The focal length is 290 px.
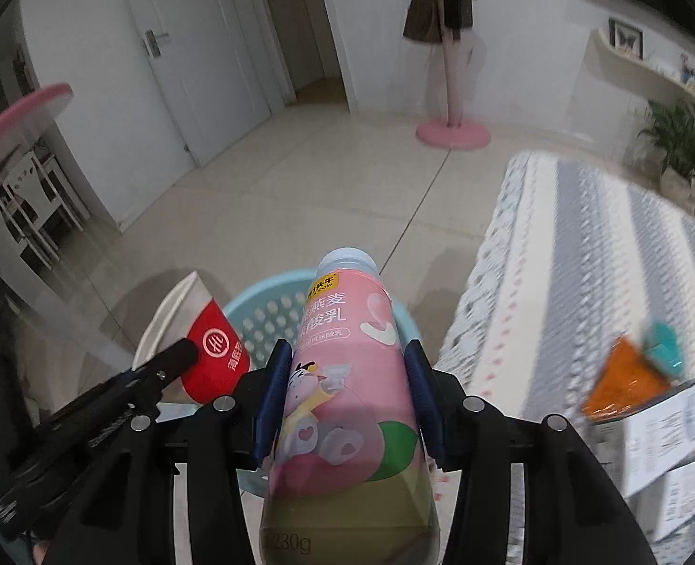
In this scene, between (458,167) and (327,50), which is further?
(327,50)

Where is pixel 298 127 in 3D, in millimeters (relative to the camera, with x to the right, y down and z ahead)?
(-320, -992, 1673)

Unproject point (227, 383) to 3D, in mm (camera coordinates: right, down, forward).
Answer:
(-77, 66, 170)

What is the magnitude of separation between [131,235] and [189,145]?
0.679 meters

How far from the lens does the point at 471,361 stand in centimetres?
19.3

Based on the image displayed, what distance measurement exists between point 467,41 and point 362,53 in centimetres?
60.7

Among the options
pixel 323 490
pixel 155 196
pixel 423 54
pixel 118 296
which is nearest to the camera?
pixel 323 490

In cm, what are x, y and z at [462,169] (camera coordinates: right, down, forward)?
(45.4, -44.5, 102.9)

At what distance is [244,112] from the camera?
69.86 inches

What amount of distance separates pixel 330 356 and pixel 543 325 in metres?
0.187

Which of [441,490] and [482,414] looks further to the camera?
[441,490]

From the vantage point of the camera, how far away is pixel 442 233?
2.728ft

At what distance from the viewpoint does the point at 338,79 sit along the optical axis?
2459 millimetres

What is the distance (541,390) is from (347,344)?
0.525 feet

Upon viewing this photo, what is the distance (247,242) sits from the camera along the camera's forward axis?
3.276ft

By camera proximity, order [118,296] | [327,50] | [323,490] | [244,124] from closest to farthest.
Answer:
[323,490] → [118,296] → [244,124] → [327,50]

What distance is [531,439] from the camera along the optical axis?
6.2 cm

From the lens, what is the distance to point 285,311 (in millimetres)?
402

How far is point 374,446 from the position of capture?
72 millimetres

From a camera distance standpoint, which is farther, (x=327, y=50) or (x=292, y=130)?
(x=327, y=50)

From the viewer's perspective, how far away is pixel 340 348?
103 mm

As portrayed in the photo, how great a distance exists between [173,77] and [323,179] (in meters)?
1.239

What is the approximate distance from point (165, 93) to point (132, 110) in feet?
0.739
